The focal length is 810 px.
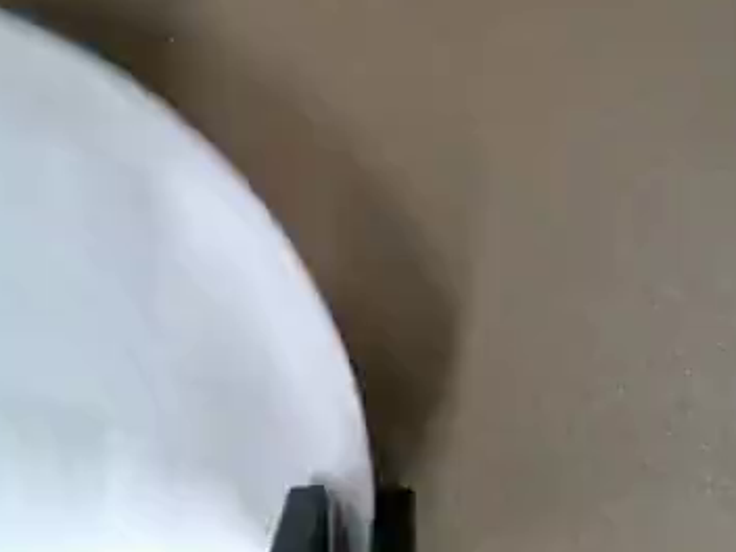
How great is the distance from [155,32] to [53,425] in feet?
0.259

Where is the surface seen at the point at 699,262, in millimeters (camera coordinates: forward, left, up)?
(152, -63, 3)

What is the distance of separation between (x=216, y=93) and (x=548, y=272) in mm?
71

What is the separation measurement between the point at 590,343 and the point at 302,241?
59mm

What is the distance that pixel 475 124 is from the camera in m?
0.149

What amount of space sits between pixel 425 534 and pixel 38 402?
0.081 metres

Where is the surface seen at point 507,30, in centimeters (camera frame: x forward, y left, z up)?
(14.5, -2.5, 4.5)

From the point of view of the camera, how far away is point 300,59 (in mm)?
148

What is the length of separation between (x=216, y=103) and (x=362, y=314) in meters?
0.048

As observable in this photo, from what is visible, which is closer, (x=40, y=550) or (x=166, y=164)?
(x=166, y=164)

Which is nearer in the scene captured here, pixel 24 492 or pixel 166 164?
pixel 166 164

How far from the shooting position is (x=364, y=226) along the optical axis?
0.504 ft

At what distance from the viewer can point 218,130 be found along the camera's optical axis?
0.151 m

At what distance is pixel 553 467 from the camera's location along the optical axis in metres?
0.161

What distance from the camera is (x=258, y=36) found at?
14.7 cm

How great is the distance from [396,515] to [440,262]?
0.047 meters

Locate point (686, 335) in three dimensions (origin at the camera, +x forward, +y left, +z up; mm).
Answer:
(155, -62, -12)

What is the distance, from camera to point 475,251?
0.503 feet

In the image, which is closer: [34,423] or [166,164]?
[166,164]

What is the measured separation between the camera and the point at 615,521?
0.535 feet

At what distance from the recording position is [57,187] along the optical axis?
148 millimetres
